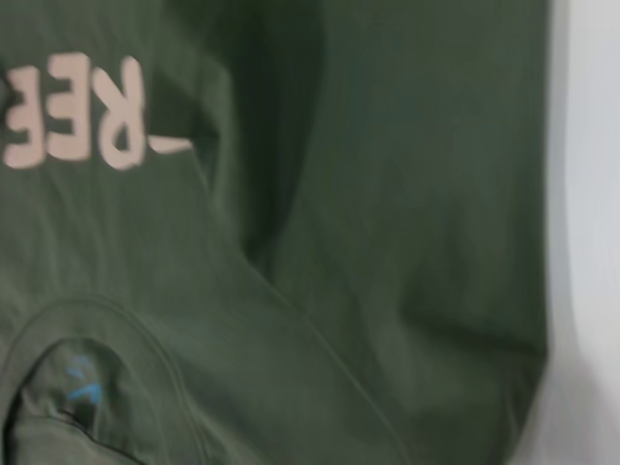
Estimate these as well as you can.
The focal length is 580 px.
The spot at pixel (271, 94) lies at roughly 23 centimetres from the camera.
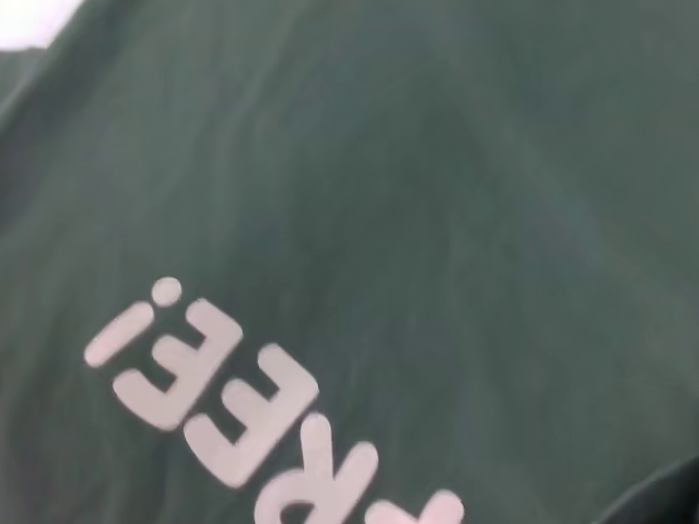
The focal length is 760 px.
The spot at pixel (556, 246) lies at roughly 32 centimetres from the camera.
